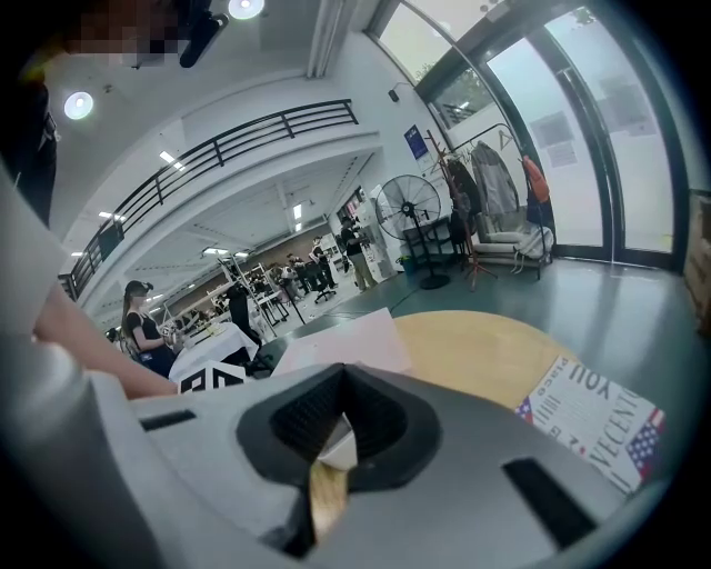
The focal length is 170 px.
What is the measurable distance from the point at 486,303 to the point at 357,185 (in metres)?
3.895

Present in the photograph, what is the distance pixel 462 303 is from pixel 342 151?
2759 mm

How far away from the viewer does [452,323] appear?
337mm

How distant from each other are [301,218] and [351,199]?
1.478 m

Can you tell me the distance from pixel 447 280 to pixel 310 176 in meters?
3.248

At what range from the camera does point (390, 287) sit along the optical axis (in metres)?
2.698

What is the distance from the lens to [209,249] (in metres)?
3.193

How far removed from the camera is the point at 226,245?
151.33 inches

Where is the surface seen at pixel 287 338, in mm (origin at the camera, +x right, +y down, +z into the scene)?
(-977, 895, 2591)

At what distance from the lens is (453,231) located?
78.11 inches

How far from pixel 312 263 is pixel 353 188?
89.24 inches

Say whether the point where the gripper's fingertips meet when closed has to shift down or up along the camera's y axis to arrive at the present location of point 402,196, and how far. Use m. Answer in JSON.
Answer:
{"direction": "up", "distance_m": 1.117}

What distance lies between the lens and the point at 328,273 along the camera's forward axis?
4.269 meters

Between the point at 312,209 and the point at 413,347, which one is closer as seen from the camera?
the point at 413,347

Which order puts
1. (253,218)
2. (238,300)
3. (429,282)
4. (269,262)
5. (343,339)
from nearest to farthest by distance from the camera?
(343,339), (238,300), (429,282), (253,218), (269,262)

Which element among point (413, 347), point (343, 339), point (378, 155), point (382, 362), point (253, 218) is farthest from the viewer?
point (253, 218)

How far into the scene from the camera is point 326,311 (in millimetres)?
3366

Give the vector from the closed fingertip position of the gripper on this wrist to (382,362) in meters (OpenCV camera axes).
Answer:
(0.071, 0.089, 0.175)

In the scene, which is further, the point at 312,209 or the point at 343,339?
the point at 312,209

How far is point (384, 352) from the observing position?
0.303m

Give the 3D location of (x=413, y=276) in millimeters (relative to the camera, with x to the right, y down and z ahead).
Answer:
(1102, -124, 2657)

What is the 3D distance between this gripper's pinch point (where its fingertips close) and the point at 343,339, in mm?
309

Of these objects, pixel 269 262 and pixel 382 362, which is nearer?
pixel 382 362

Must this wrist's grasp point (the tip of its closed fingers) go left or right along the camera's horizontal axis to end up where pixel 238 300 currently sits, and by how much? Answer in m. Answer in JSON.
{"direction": "left", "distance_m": 1.224}

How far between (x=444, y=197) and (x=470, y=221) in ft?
1.626

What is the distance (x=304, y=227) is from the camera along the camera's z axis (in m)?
4.506

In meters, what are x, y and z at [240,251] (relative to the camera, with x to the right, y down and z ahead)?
(-3.055, -0.920, 4.321)
